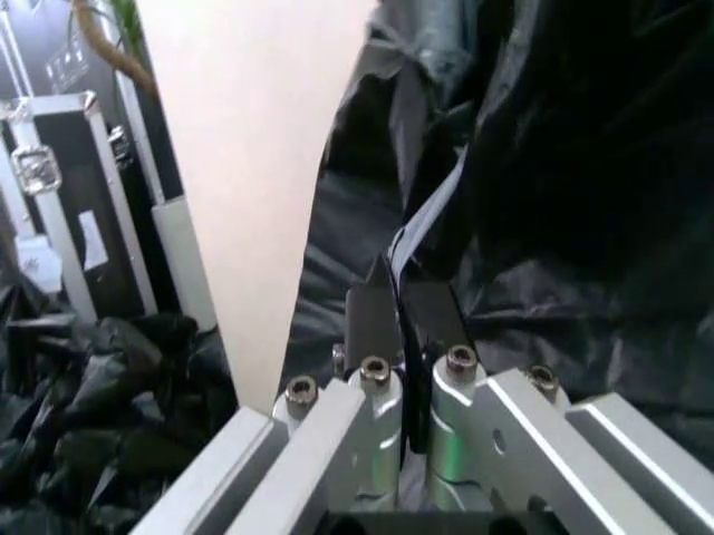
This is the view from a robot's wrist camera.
The front-to-back separation from the surface at (257, 112) back to the surface at (189, 138) is 3.8 inches.
The surface at (309, 129) is at a depth of 19.3 inches.
A string stretched from the surface at (84, 151) to the surface at (309, 129) would measure 29.6 inches.
Taking depth into account, the surface at (163, 303) and the surface at (198, 84) are 27.0 inches apart.
Between the surface at (223, 338) and the surface at (198, 84), the nearer to the camera turns out to be the surface at (198, 84).
From the look of it, the surface at (163, 303) is 43.4 inches from the camera.
The camera sees the surface at (84, 151) at a depth of 35.8 inches.
The real-world distance between the surface at (189, 138) and the surface at (223, 338) is approximately 11.4 inches.
